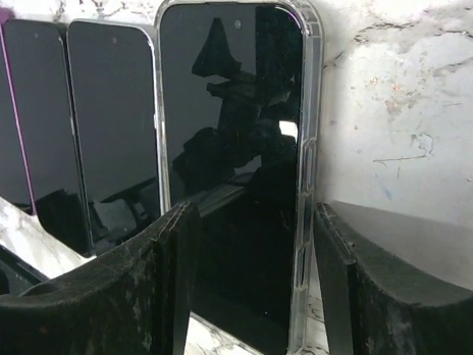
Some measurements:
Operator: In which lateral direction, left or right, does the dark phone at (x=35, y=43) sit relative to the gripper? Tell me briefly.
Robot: Looks like left.
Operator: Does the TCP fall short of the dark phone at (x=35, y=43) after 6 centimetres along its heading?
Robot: Yes.
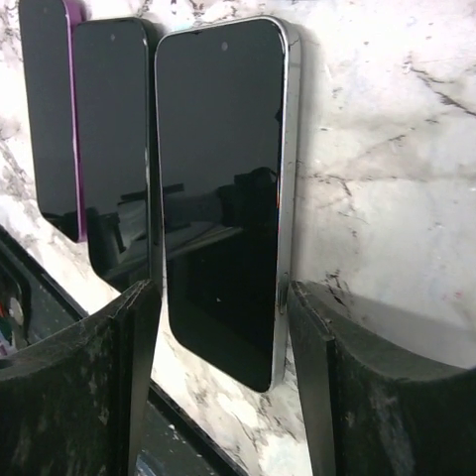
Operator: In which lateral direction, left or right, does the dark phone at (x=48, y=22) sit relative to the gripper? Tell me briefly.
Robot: Looks like left.
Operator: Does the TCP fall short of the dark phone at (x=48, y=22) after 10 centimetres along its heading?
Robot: Yes.
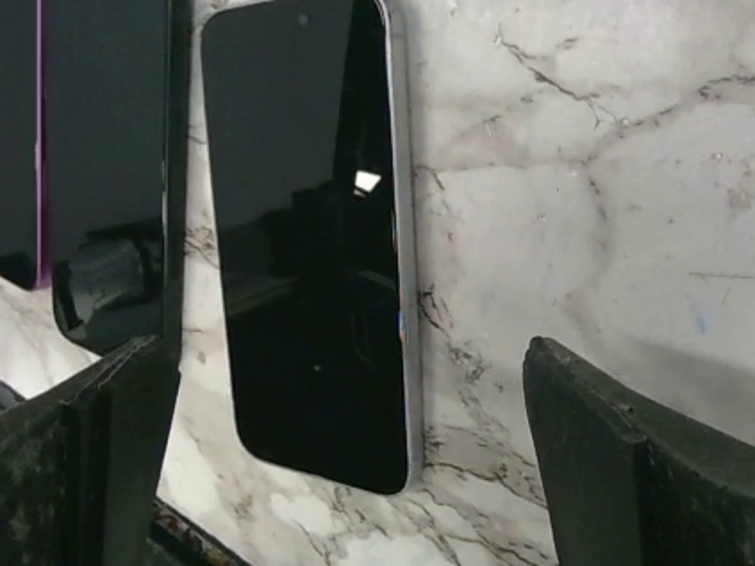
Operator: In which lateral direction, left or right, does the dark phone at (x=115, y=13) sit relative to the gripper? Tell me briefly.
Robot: Looks like left.
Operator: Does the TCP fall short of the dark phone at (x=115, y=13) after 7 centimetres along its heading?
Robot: Yes.
